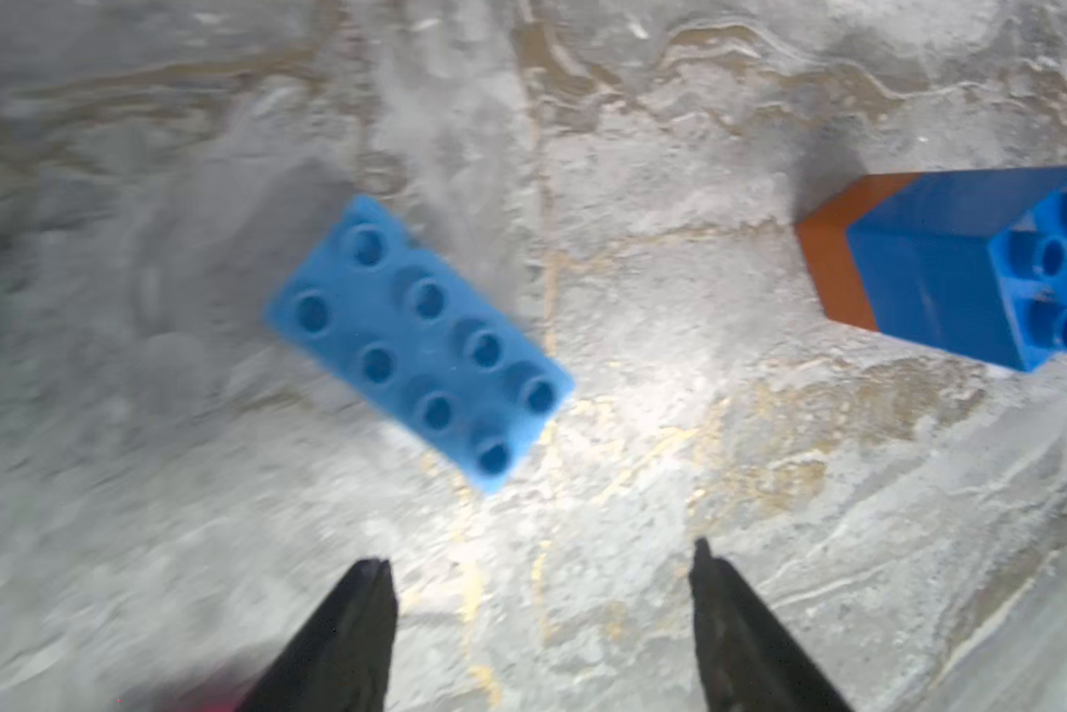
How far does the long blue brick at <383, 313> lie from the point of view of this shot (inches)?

It's roughly 4.6 inches from the lens.

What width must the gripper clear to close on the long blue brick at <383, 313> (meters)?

Maybe 0.030 meters.

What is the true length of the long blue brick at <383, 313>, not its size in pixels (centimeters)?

It's about 6.0 centimeters long.

